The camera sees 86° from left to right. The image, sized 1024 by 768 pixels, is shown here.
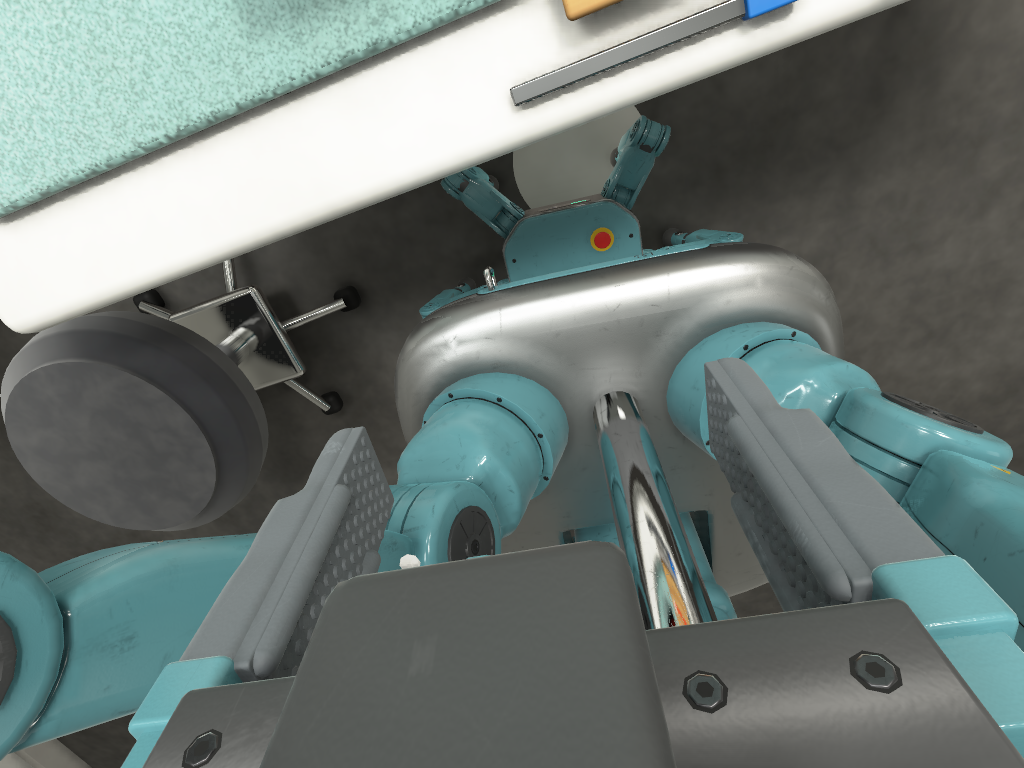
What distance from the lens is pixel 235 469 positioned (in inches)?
39.99

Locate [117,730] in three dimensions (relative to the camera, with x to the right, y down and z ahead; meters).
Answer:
(-1.747, 1.534, 2.422)

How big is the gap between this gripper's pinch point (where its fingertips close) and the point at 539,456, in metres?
0.399

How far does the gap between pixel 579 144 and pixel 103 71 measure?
0.950 metres

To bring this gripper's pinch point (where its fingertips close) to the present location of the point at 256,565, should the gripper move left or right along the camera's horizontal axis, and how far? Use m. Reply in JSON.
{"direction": "left", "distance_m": 0.059}

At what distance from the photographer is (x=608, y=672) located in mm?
42

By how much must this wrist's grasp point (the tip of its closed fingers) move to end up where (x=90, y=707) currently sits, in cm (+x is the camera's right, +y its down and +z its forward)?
(-18.3, 12.0, 7.0)

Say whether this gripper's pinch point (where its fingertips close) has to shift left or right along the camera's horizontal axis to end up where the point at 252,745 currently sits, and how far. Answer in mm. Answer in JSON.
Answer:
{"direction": "left", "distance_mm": 39}

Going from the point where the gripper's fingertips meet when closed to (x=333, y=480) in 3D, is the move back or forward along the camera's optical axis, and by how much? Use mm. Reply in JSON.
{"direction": "back", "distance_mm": 23}

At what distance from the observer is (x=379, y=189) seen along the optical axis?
611 mm

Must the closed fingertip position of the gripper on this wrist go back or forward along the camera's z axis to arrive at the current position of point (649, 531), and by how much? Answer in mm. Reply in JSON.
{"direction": "forward", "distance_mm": 241}

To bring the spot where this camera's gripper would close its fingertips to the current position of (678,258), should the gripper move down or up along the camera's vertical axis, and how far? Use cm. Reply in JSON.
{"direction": "up", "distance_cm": 14.1}

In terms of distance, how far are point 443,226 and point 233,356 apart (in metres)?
0.596

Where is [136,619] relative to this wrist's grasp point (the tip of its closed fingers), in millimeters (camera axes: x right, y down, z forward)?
(-177, 91, 89)

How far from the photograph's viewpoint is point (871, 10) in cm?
52.9

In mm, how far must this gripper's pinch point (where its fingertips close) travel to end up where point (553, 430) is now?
411

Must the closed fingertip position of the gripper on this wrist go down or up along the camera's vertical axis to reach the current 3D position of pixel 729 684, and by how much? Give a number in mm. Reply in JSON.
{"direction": "down", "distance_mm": 18}

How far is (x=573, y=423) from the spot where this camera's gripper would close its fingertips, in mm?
451

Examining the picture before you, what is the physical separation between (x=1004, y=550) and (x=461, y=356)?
1.433ft

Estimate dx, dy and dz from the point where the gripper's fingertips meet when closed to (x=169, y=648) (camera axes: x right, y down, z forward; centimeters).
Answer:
(-16.8, 10.9, 10.0)
